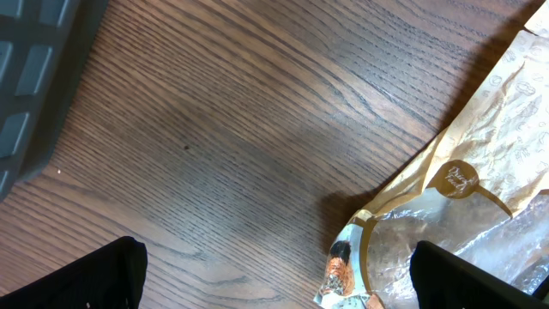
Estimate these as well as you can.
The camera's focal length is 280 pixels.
Q1. fingertips to the brown snack bag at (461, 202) under 7 cm?
(A) Yes
(B) No
A1. B

